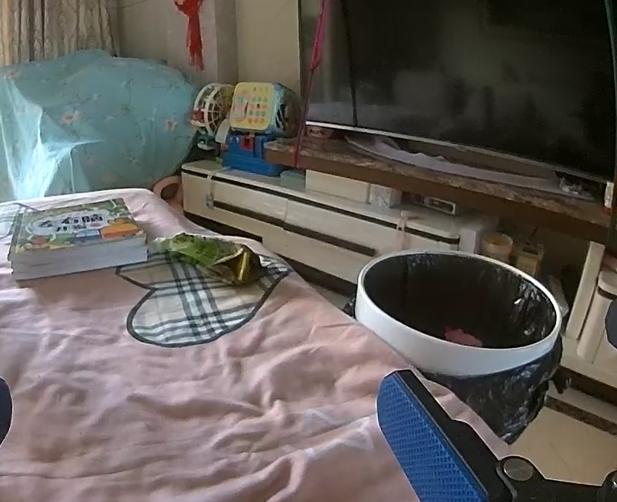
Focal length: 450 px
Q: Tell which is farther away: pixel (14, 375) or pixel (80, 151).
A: pixel (80, 151)
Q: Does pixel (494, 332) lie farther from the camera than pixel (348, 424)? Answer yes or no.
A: Yes
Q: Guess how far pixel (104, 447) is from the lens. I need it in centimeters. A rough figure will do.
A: 23
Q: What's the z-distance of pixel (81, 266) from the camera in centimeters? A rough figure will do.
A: 44
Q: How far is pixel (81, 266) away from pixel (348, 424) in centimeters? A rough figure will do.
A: 33
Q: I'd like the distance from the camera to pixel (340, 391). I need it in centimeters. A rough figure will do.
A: 31
